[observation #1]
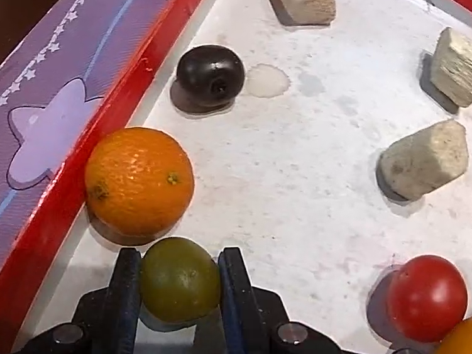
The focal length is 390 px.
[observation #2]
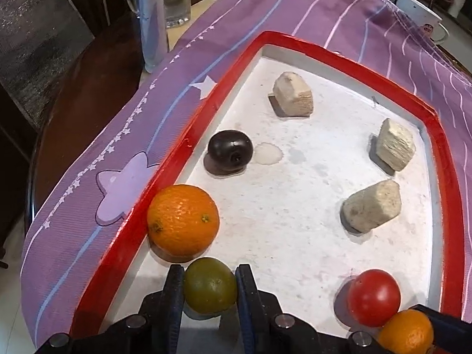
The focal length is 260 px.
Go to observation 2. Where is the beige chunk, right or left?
right
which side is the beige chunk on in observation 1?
right
